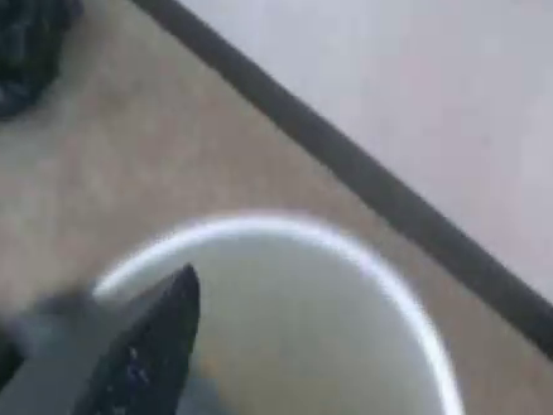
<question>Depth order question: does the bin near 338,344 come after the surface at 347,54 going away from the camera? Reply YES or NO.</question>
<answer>NO</answer>
